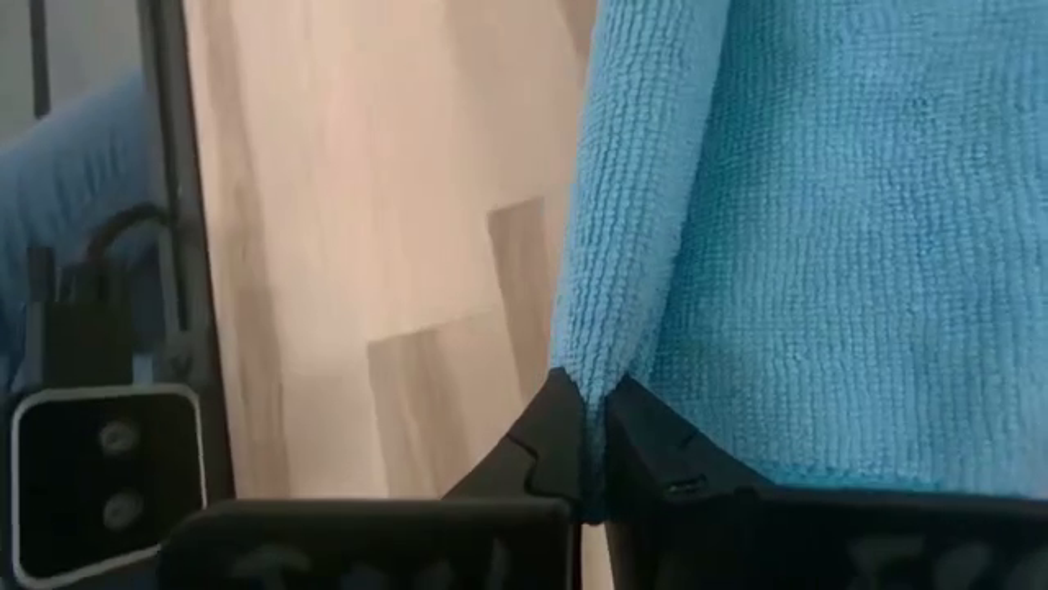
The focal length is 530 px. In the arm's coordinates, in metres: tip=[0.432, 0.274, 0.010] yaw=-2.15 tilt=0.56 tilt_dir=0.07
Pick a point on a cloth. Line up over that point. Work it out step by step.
Cloth: pixel (577, 348)
Going straight down, the gripper lands at: (599, 381)
Error right in the picture ≈ 0.001 m
Error up in the picture ≈ 0.008 m
Picture right, in the arm's axes = (cos(yaw), sin(yaw)) = (cos(-2.15), sin(-2.15)) = (-0.547, -0.837)
Picture up, in the arm's axes = (-sin(yaw), cos(yaw)) = (0.837, -0.547)
Move = error right · picture right + error up · picture up = 0.001 · (-0.547, -0.837) + 0.008 · (0.837, -0.547) = (0.006, -0.005) m
New position = tip + move = (0.432, 0.274) + (0.006, -0.005) = (0.438, 0.269) m
Length of the move = √(0.006² + (-0.005)²) = 0.008 m
Lined up to begin with (within 0.02 m)? 0.008 < 0.02, so yes
